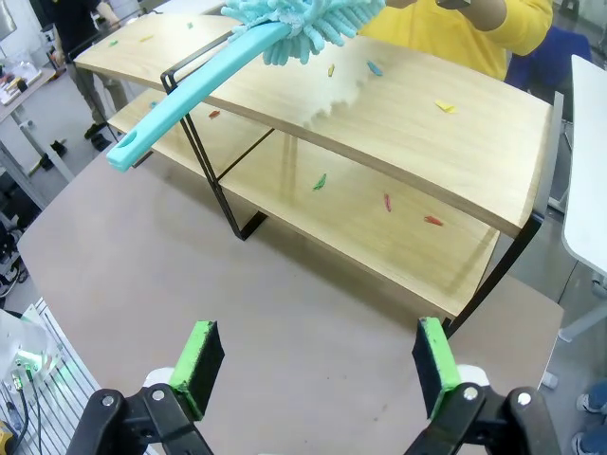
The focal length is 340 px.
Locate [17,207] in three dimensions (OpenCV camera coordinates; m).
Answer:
(-1.875, -0.175, 1.683)

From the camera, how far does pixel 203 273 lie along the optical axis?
61.7cm

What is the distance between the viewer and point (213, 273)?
0.614 meters

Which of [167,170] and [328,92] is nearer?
[328,92]

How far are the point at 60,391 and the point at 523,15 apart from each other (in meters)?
1.230

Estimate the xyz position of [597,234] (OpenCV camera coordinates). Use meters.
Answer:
(0.662, 0.002, 0.567)

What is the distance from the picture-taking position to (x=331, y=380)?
48.7cm

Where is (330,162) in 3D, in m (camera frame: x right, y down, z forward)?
(0.042, -0.108, 0.511)

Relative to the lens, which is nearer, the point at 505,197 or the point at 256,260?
the point at 505,197

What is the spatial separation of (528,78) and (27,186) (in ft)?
10.877

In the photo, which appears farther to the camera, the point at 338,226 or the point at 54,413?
the point at 54,413

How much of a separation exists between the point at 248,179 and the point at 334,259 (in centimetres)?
20.9

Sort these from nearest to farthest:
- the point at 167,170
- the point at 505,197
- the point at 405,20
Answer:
the point at 505,197
the point at 405,20
the point at 167,170

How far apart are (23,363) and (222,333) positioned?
597mm

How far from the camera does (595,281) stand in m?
1.304

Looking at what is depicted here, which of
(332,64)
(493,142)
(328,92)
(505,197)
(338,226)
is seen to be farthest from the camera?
(338,226)

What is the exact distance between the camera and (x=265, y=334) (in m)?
0.541

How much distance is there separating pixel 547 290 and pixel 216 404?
1573 mm

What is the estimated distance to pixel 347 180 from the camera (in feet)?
1.602

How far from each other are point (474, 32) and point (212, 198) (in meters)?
0.662

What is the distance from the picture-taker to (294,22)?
231mm

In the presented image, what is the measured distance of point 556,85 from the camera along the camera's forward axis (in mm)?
1657

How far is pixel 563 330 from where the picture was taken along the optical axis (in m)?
0.858
